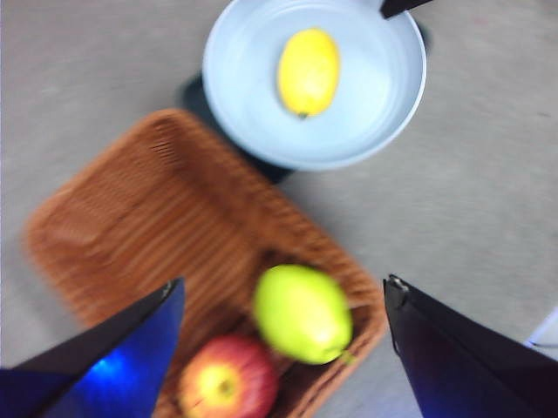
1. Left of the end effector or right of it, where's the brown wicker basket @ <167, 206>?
I'm going with left.
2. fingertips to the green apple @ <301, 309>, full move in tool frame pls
The hand-frame displacement from the fingertips to the green apple @ <301, 309> is 0.01 metres to the right, 0.11 metres down and 0.14 metres forward.
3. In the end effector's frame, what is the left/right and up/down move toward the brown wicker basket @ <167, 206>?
Aligning the claw with the brown wicker basket @ <167, 206> in gripper coordinates takes 0.12 metres to the left and 0.07 metres down.
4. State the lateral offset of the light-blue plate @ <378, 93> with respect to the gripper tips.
Best guess: 0.10 metres to the right.
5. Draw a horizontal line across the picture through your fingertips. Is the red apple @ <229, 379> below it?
Yes.
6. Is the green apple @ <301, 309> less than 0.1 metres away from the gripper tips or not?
No.
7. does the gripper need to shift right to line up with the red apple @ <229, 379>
No.
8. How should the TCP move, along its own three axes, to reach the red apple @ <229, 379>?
In the end effector's frame, the offset from the fingertips to the red apple @ <229, 379> is 0.04 metres to the left, 0.15 metres down and 0.12 metres forward.
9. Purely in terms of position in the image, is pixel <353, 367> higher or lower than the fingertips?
In the image, pixel <353, 367> appears lower than the fingertips.
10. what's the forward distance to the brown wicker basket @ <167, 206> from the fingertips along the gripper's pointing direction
The brown wicker basket @ <167, 206> is 0.28 metres ahead.
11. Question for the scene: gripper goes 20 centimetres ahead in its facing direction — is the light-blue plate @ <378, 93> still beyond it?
Yes.
